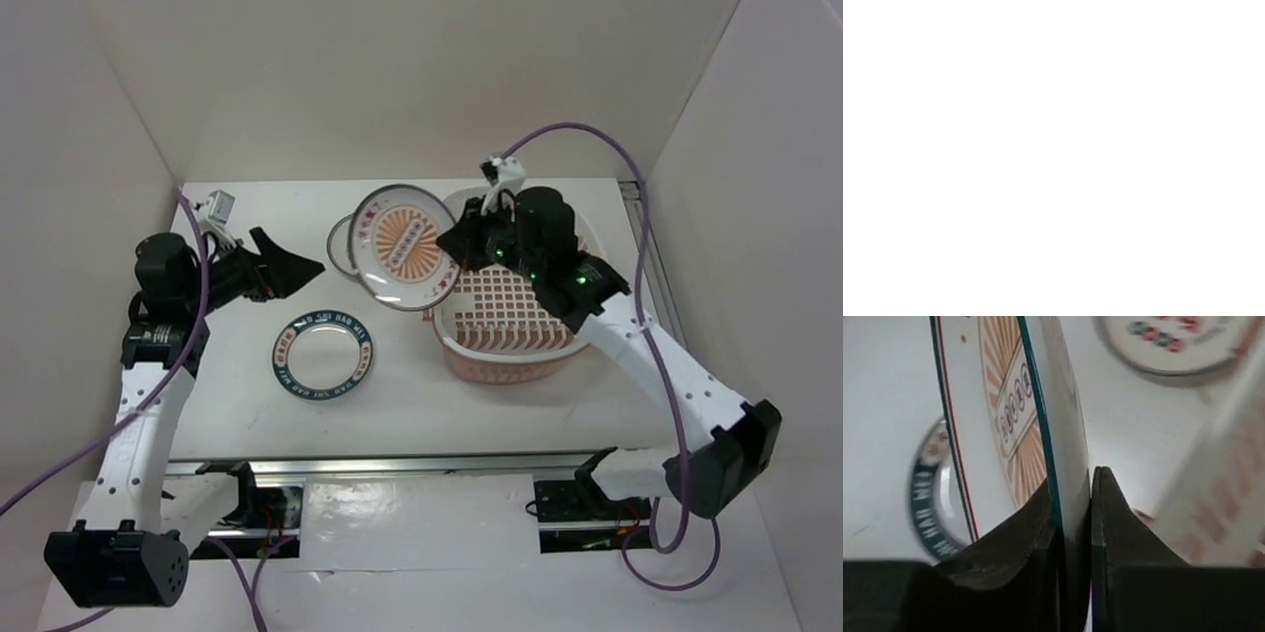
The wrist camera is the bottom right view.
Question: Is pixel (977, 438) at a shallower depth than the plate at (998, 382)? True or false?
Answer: False.

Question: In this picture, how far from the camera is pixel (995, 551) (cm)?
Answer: Approximately 8.5 centimetres.

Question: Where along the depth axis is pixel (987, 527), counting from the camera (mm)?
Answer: Approximately 253 millimetres.

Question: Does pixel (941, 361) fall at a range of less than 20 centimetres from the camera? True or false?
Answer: False.

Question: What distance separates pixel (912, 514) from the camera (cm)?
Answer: Approximately 55.7 centimetres.

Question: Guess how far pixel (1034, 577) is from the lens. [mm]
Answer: Approximately 72 millimetres.

